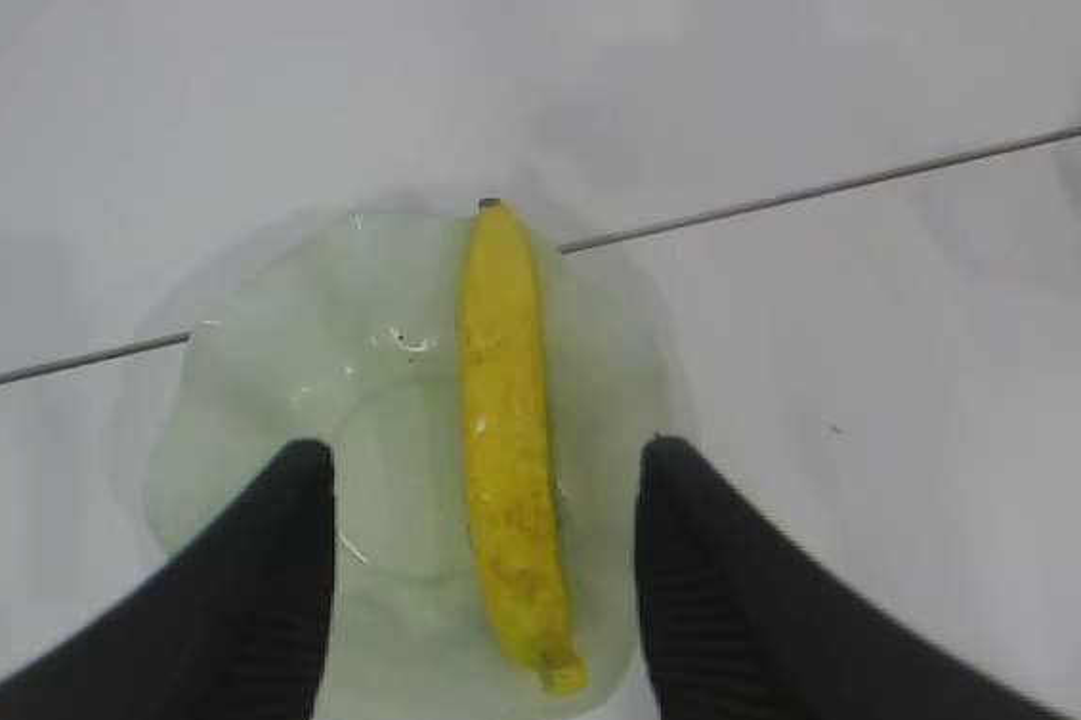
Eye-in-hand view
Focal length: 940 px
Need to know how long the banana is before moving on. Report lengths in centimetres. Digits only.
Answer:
18.5
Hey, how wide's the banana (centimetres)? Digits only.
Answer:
3.5
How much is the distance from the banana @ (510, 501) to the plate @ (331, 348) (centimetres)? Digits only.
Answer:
11.0
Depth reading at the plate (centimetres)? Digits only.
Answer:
43.3
